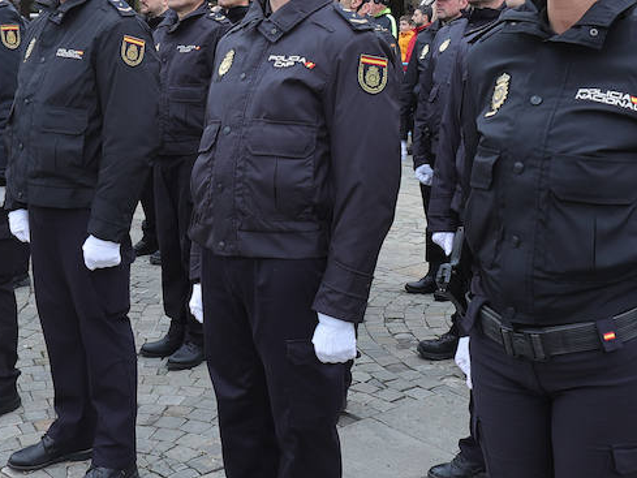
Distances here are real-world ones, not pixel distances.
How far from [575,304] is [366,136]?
850 mm

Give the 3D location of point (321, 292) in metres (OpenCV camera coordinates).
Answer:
(0.00, 0.15, 2.97)

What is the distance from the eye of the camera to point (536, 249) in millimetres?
2378

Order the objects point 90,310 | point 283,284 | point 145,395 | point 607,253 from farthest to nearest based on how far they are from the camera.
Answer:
point 145,395, point 90,310, point 283,284, point 607,253

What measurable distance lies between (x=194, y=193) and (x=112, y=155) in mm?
783

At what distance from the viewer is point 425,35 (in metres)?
8.15

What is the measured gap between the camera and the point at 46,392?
17.0 feet

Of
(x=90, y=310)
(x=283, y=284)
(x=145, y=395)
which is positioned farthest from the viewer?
(x=145, y=395)

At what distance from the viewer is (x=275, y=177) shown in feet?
9.88

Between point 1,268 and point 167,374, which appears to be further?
point 167,374

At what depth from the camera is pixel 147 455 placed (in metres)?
4.51

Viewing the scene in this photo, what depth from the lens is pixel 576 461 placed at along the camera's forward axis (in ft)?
8.01

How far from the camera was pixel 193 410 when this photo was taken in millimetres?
5053

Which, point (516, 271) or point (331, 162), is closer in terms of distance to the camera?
point (516, 271)

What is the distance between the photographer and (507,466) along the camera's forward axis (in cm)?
257

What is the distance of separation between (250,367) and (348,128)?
2.64 ft

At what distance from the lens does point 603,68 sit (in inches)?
92.3

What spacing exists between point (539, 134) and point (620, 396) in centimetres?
60

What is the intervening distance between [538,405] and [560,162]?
0.59m

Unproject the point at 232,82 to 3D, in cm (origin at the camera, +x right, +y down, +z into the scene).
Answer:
(-26, -47, 316)

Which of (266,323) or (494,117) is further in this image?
(266,323)

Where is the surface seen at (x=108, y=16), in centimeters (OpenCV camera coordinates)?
(-81, -86, 402)

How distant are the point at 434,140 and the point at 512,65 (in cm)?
465
